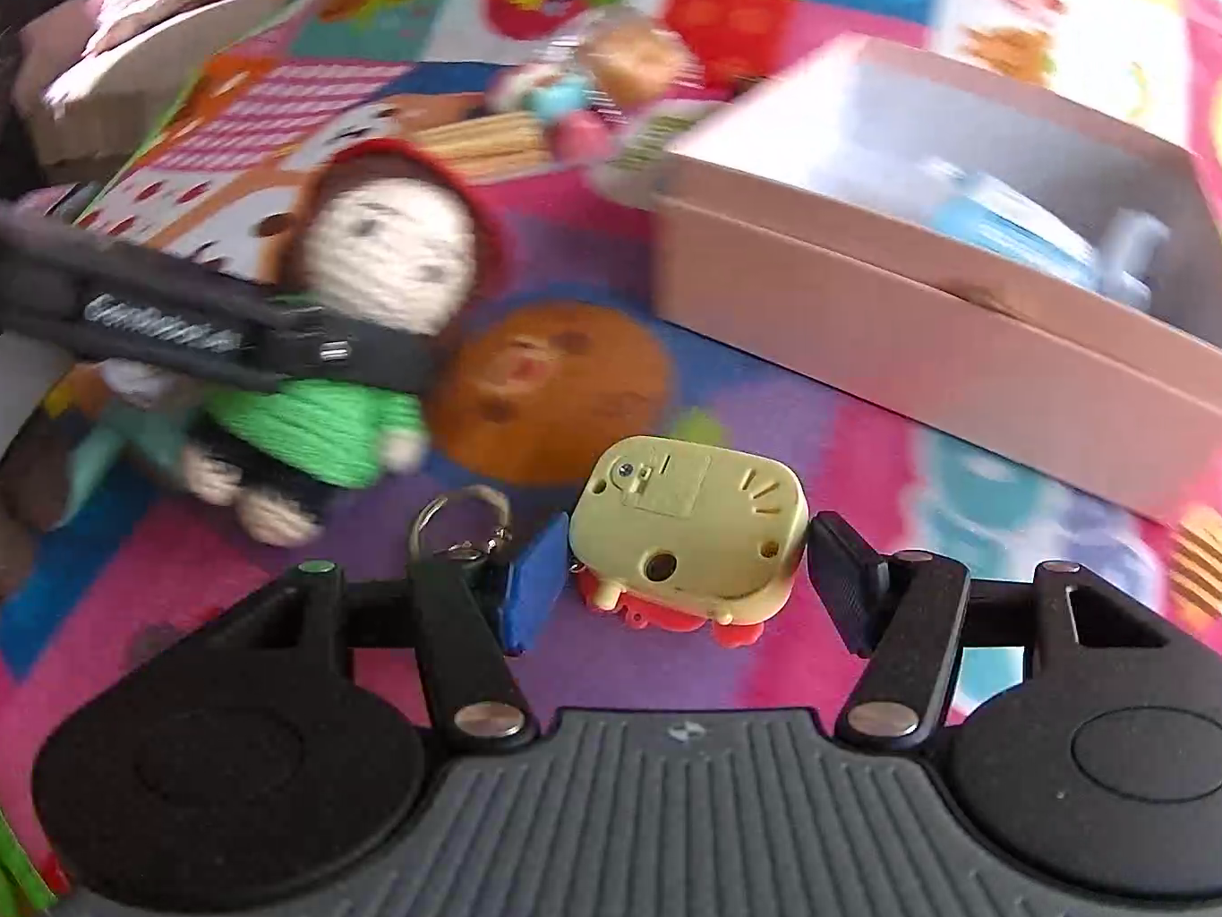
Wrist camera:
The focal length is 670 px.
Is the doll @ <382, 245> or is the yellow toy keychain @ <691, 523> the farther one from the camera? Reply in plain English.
As for the doll @ <382, 245> and the yellow toy keychain @ <691, 523>, the farther away is the doll.
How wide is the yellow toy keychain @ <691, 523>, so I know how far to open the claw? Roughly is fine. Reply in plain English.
The physical width of the yellow toy keychain @ <691, 523> comes out to 0.05m.
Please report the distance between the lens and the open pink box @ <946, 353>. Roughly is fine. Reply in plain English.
The distance between the lens and the open pink box @ <946, 353> is 0.19m.
